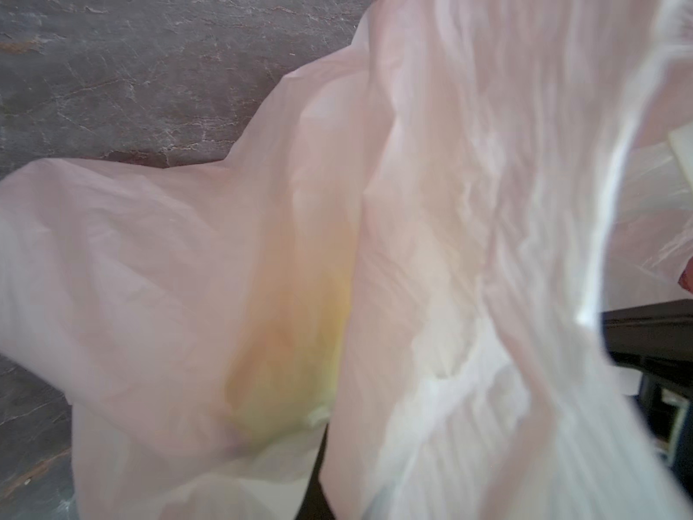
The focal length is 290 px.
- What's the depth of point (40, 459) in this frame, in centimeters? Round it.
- About 17cm
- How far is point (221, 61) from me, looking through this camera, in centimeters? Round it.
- About 28cm
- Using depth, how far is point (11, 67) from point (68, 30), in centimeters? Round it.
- About 5cm
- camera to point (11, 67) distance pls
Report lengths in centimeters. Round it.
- About 21cm
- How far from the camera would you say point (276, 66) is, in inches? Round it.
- About 12in
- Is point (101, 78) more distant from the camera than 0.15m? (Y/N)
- Y
